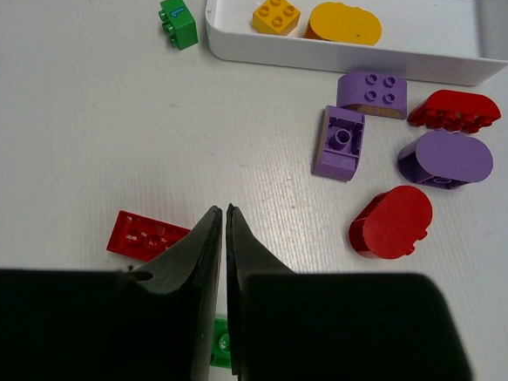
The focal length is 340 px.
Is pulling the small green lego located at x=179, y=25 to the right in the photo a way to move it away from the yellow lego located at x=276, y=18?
no
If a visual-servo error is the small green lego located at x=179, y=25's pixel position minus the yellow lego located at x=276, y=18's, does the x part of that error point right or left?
left
